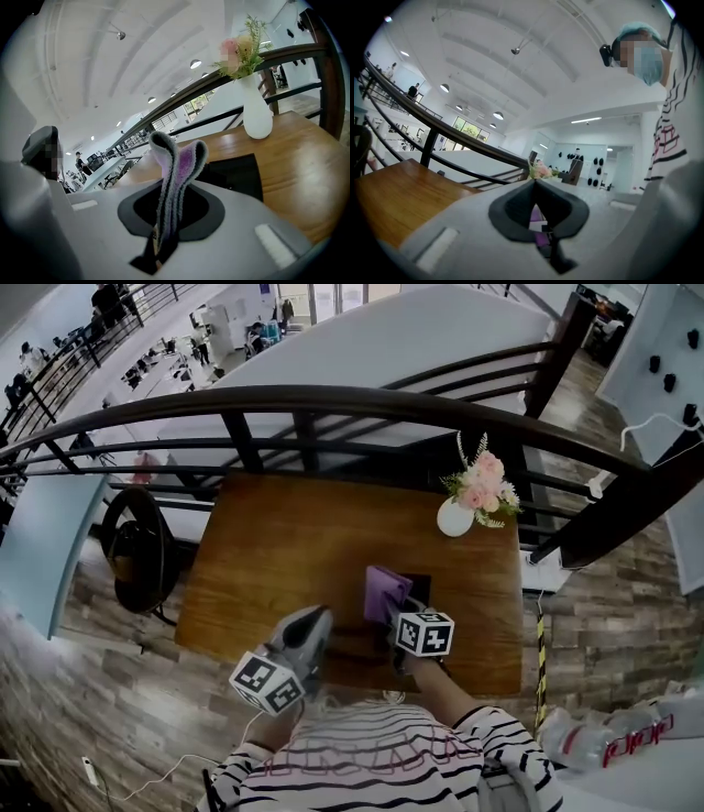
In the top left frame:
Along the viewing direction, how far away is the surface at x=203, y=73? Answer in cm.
Roughly 466.7 cm.
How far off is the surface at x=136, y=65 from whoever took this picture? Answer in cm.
About 314.7 cm from the camera.
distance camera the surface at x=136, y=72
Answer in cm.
About 363.0 cm.
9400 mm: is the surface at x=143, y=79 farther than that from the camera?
no
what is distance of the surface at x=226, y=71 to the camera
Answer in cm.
The surface at x=226, y=71 sits about 17.4 cm away.
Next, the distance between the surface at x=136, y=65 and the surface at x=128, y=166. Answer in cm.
471.0 cm
